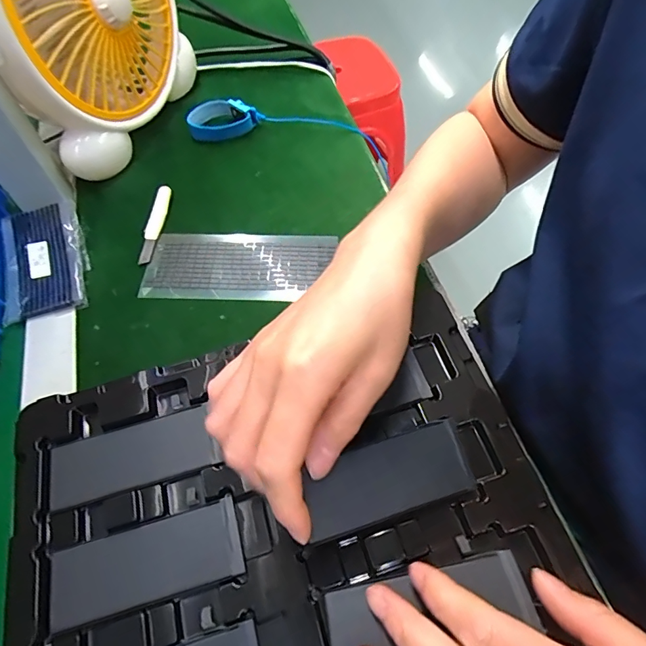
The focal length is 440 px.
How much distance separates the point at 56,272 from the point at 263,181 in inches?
8.11

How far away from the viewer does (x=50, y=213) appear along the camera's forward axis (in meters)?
0.40

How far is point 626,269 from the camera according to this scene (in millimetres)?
197

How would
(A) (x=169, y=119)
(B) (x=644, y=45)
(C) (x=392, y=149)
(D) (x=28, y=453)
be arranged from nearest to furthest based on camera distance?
(B) (x=644, y=45) < (D) (x=28, y=453) < (A) (x=169, y=119) < (C) (x=392, y=149)

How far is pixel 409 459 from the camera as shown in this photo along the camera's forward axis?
0.24 meters

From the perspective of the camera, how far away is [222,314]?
0.36 m

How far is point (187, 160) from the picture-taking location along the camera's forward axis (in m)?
0.47

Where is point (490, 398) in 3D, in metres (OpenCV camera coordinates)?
(0.124, 0.056, 0.328)

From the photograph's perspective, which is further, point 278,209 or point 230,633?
point 278,209

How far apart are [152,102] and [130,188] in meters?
0.09

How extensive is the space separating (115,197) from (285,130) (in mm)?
192

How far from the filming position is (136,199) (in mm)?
447

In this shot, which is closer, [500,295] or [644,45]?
[644,45]

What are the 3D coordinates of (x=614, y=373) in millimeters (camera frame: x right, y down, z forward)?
(138, 24, 210)

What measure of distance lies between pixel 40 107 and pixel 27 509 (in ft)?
1.06

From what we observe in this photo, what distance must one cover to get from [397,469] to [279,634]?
0.10m

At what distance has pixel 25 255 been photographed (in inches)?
15.38

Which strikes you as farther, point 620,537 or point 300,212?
point 300,212

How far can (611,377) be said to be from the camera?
0.21 metres

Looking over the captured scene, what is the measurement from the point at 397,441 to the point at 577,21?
24.6 cm

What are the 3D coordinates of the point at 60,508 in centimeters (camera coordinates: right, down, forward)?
(-14.3, 10.1, 24.2)

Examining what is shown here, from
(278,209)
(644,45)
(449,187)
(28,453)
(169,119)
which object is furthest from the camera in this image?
(169,119)

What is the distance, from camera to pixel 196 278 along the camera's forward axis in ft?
1.26
